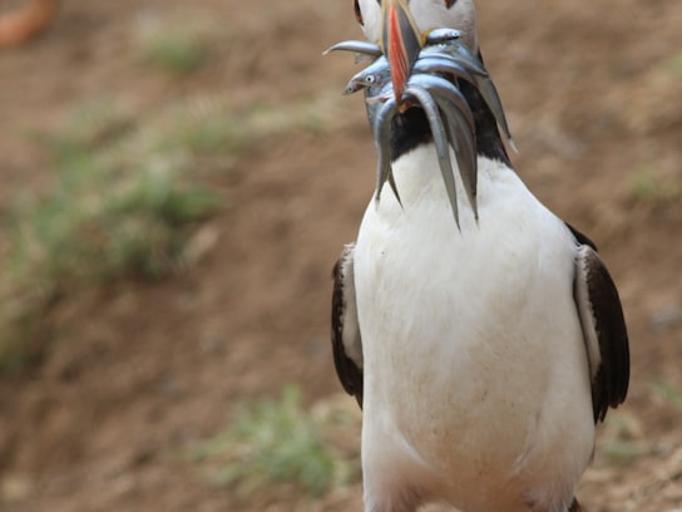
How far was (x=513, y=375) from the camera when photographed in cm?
718

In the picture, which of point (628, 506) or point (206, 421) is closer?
point (628, 506)

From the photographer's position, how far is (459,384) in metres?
7.15

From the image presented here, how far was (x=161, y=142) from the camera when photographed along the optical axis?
15038mm

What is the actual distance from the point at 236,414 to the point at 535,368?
494cm

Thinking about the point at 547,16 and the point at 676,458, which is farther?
the point at 547,16

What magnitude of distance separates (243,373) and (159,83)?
4703 mm

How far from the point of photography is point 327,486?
10.7 metres

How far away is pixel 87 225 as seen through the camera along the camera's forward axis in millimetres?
14272

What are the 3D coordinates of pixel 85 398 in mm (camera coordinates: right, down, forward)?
(-1091, 609, 13331)

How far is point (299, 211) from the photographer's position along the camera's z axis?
13792 millimetres

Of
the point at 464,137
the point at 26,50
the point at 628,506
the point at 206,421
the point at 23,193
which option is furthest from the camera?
the point at 26,50

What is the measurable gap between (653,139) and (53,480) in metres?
3.05

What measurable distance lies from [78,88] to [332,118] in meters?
3.46

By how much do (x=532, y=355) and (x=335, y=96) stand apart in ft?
26.9

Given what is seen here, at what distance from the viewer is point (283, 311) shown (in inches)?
512

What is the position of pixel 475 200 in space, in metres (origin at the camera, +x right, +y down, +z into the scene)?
(0.30, -0.13, 6.98)

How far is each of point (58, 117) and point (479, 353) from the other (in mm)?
10439

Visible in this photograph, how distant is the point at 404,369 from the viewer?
722 centimetres

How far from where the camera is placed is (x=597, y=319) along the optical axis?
741 centimetres

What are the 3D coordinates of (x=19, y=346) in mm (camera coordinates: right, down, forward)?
(-1439, 407, 13959)

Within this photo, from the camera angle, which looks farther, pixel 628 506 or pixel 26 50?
pixel 26 50

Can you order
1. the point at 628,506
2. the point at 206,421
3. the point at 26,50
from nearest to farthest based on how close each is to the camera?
the point at 628,506 → the point at 206,421 → the point at 26,50
